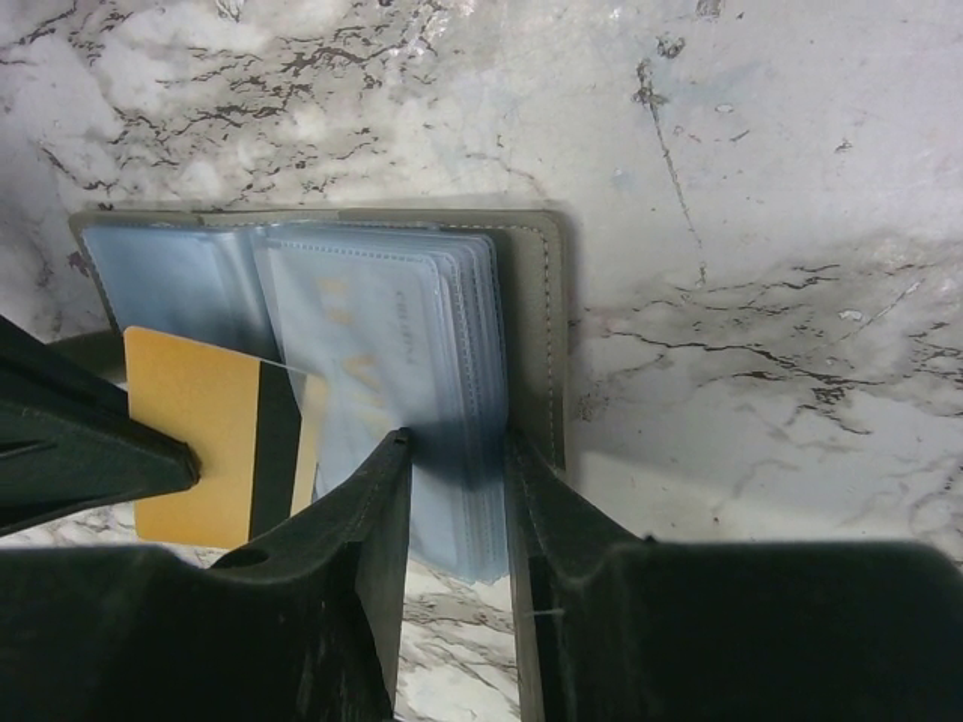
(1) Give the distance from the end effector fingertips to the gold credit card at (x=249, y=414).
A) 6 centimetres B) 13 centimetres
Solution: A) 6 centimetres
